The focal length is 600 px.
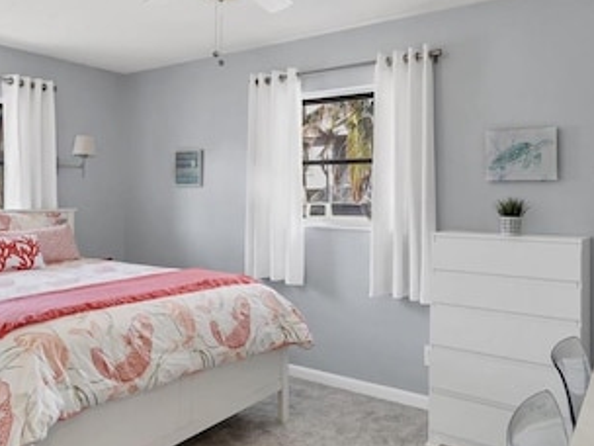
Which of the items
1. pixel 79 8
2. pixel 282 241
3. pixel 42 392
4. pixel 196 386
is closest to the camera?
pixel 42 392

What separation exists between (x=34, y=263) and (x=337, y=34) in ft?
8.09

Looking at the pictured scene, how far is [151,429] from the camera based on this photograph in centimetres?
261

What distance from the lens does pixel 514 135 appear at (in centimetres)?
331

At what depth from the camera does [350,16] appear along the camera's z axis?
12.1 ft

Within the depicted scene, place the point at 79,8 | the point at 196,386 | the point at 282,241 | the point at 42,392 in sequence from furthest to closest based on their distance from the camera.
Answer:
the point at 282,241 → the point at 79,8 → the point at 196,386 → the point at 42,392

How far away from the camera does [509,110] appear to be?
3358 mm

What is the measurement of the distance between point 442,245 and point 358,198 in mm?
995

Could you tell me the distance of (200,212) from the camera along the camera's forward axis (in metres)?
4.77

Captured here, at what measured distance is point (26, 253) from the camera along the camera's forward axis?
3693mm

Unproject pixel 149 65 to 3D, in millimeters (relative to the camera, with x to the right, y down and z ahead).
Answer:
(-1235, -1317, 4905)

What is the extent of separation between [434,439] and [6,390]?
2138 millimetres

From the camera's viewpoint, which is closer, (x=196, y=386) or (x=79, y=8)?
(x=196, y=386)

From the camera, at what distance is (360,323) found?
13.1 ft

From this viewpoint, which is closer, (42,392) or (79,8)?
(42,392)

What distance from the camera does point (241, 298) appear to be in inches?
124

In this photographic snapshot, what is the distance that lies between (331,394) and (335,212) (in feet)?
3.94

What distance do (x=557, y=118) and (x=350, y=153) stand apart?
1351 mm

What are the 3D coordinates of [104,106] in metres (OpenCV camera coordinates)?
(-1.66, -1.01, 5.06)

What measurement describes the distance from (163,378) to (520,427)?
5.05 feet

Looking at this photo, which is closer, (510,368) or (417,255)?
(510,368)

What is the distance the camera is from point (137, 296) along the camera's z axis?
2.73m

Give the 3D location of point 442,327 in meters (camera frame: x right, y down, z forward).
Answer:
(0.76, 0.54, 3.20)
